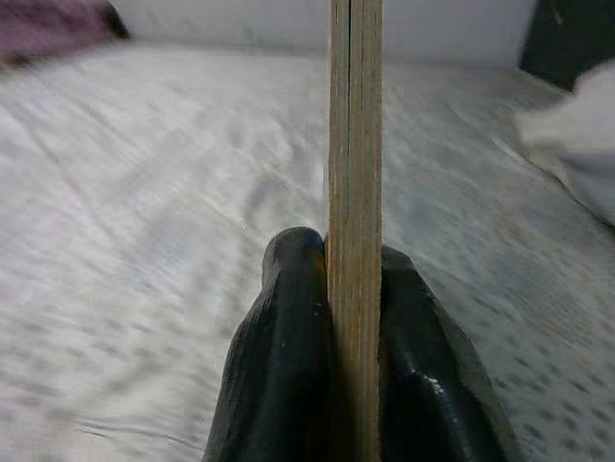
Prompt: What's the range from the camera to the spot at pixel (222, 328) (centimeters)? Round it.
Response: 25

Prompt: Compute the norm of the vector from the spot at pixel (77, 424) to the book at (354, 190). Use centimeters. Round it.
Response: 20

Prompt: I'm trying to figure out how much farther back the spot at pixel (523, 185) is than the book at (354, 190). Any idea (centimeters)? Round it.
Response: 42

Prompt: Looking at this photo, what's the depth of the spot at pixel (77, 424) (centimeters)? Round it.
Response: 20

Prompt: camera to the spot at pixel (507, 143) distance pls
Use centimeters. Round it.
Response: 62

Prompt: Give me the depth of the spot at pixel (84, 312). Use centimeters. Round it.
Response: 26

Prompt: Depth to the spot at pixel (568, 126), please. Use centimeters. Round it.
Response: 47

